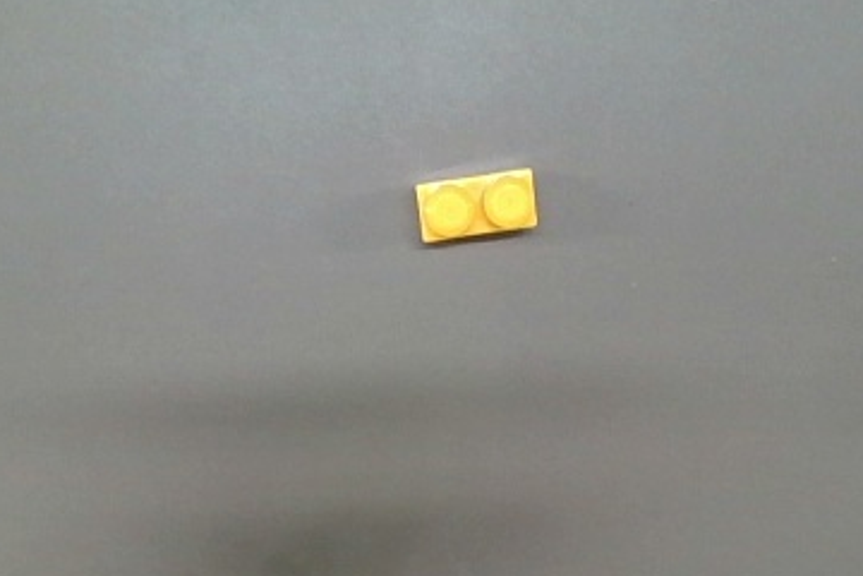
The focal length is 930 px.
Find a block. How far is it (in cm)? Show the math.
Pixel: (478, 207)
Edges: (419, 214), (535, 198)
Span in the image = √((535 - 419)² + (214 - 198)²) = 117 px
True span ≈ 6.2 cm
Depth = focal length × true span / span in the image = 930 × 6.2 / 117 = 49.3 cm
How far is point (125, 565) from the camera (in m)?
0.586
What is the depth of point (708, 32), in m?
0.510
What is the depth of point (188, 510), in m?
0.577
